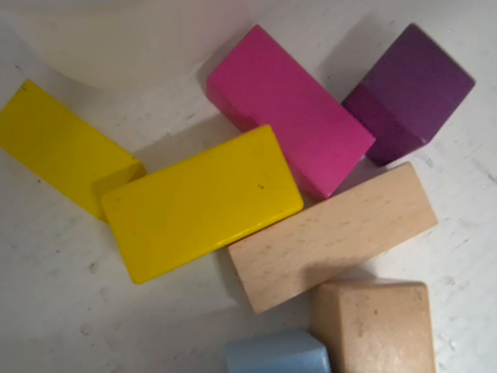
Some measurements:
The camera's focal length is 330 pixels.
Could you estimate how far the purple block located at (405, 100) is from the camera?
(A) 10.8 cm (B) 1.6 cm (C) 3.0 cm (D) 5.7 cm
(A) 10.8 cm
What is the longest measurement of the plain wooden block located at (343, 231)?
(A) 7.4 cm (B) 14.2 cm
(A) 7.4 cm
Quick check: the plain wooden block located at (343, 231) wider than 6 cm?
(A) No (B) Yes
(A) No
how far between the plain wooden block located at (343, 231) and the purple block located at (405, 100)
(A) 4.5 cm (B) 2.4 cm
(A) 4.5 cm
